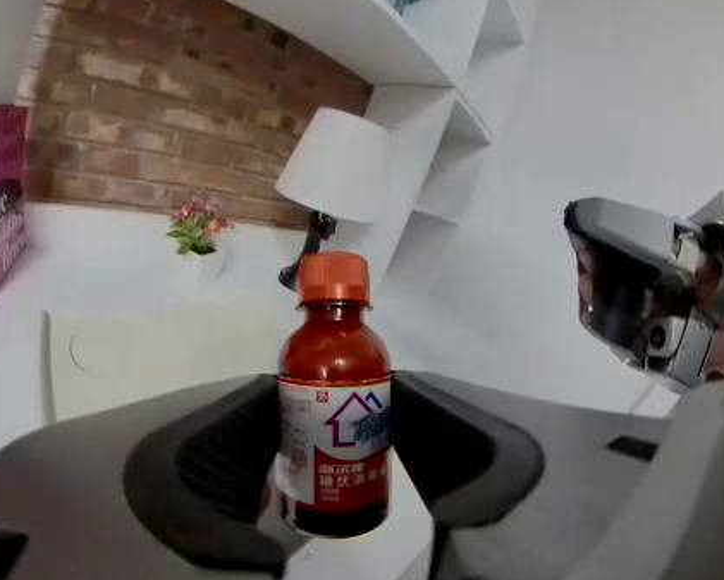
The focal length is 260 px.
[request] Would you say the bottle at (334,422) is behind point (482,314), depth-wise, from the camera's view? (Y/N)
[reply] N
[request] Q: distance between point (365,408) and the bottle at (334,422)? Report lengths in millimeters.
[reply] 13 millimeters
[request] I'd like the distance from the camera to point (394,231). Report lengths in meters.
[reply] 0.529 meters
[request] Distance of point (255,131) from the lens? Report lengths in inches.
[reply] 19.2 inches
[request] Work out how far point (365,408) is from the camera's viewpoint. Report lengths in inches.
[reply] 4.1 inches
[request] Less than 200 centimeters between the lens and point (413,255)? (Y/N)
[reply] Y
